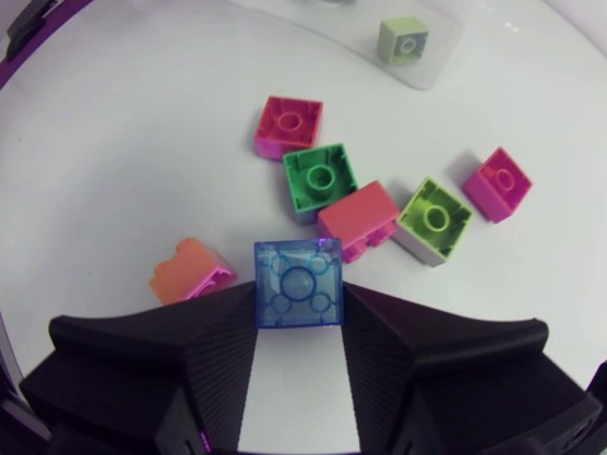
Between pixel (391, 135) and the translucent blue brick at (300, 271), which is at greater depth? Pixel (391, 135).
Which is nearer to the camera, would you say: pixel (137, 105) or the orange brick at (190, 268)? The orange brick at (190, 268).
depth of pixel (276, 228)
Write numbers in words. Fifteen centimetres.
